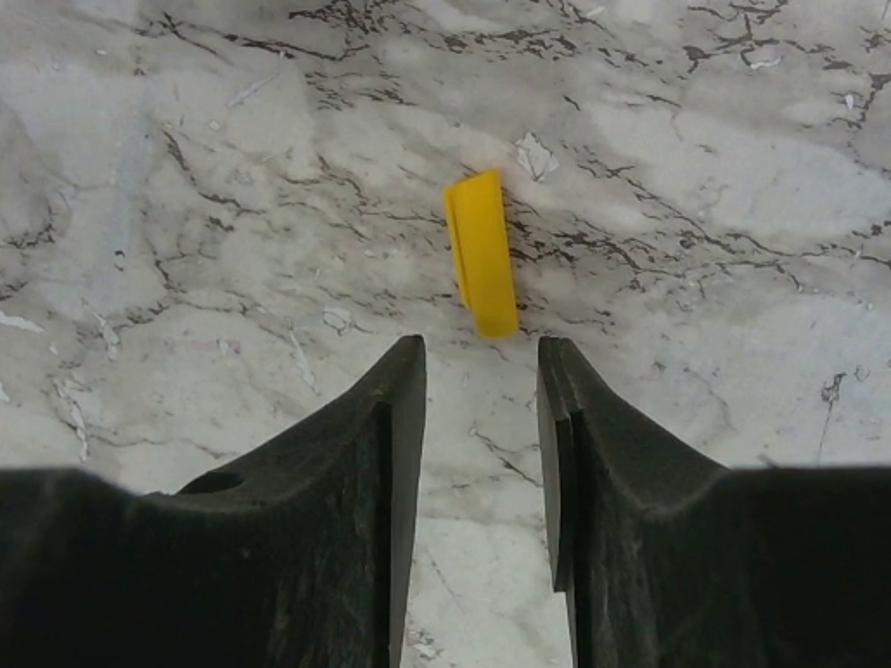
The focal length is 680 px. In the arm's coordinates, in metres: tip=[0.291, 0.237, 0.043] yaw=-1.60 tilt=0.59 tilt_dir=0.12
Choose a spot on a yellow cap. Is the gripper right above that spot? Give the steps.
Yellow cap: pixel (473, 201)
Going straight down, the gripper lands at: (492, 315)
Error right in the picture ≈ -0.005 m
Error up in the picture ≈ 0.029 m
Picture right, in the arm's axes = (cos(yaw), sin(yaw)) = (cos(-1.60), sin(-1.60)) = (-0.029, -1.000)
Picture up, in the arm's axes = (-sin(yaw), cos(yaw)) = (1.000, -0.029)
Move = error right × picture right + error up × picture up = -0.005 × (-0.029, -1.000) + 0.029 × (1.000, -0.029) = (0.029, 0.004) m
Goal = tip + move = (0.291, 0.237) + (0.029, 0.004) = (0.320, 0.241) m
Distance to move = √(0.029² + 0.004²) = 0.029 m
Lined up (within 0.02 m)? 0.029 ≥ 0.02, so no
